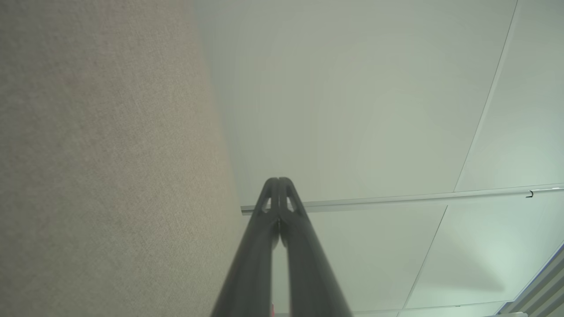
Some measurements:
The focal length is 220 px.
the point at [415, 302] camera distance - 1213mm
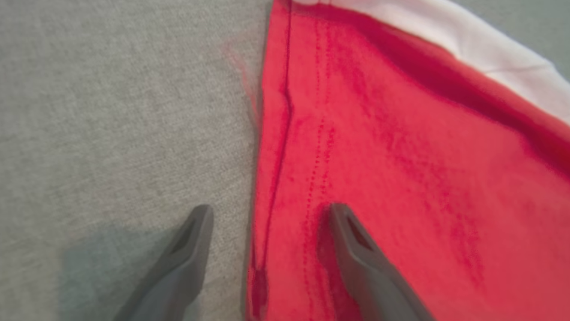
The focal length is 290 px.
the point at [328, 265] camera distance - 100mm
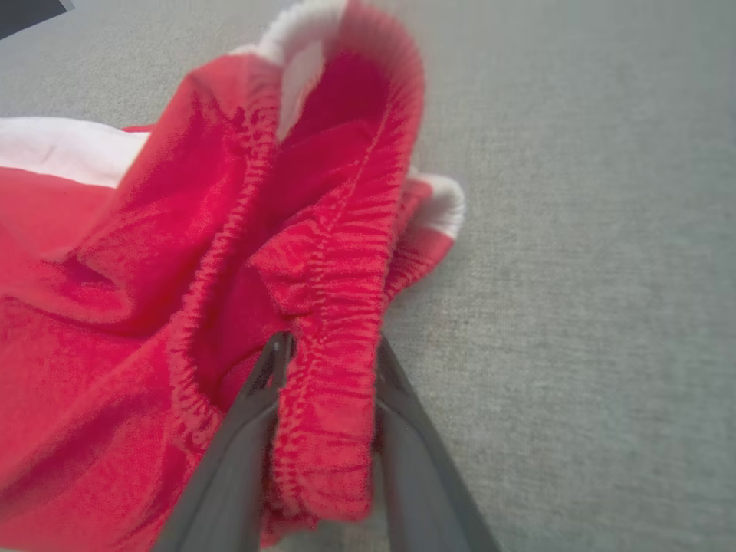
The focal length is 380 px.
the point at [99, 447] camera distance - 94mm
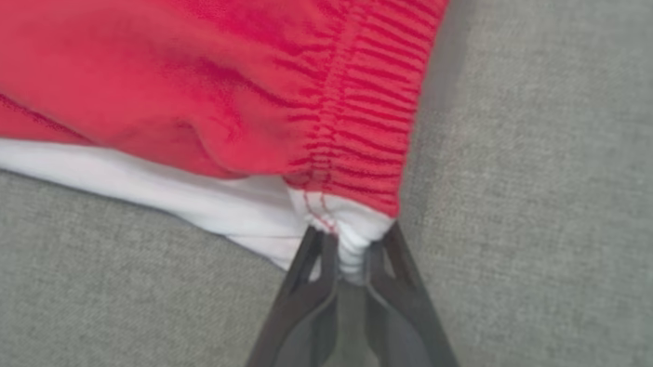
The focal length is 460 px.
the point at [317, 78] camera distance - 113mm
